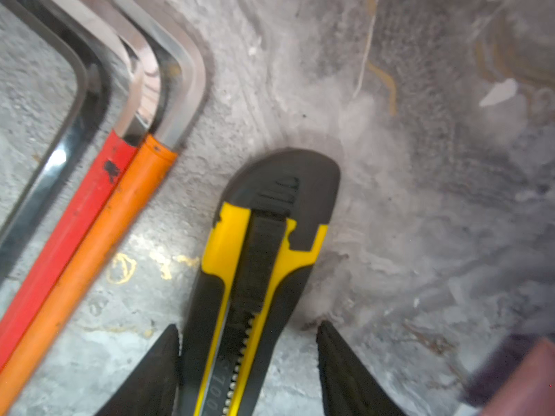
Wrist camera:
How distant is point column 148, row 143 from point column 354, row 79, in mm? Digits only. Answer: 75
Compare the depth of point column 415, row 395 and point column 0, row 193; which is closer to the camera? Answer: point column 0, row 193
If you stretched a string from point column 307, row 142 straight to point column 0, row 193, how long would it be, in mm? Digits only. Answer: 123
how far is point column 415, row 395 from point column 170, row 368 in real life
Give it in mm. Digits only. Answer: 111
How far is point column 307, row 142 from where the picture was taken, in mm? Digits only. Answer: 89
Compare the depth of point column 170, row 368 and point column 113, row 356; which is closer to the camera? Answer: point column 170, row 368
